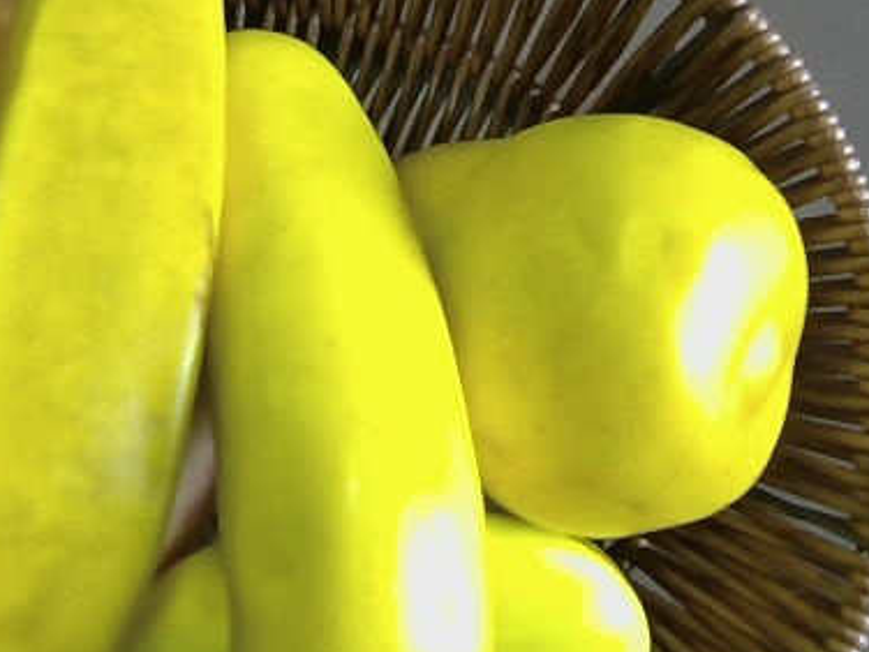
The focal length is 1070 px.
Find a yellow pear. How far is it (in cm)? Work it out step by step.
Location: (620, 267)
Edge pixels: (578, 115), (680, 524)
Span in the image = √((680 - 578)² + (524 - 115)²) = 422 px
Physical span ≈ 7.4 cm
Distance from the camera = focal length × physical span / span in the image = 1070 × 7.4 / 422 = 18.8 cm
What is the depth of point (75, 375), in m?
0.153
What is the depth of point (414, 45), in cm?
24.9
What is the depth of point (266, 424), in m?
0.157
